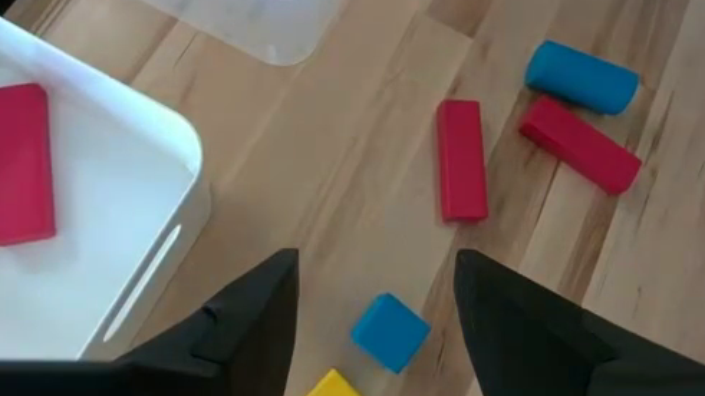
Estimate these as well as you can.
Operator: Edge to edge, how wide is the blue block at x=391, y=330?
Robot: 3.2 cm
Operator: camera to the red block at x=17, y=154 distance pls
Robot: 25.9 cm
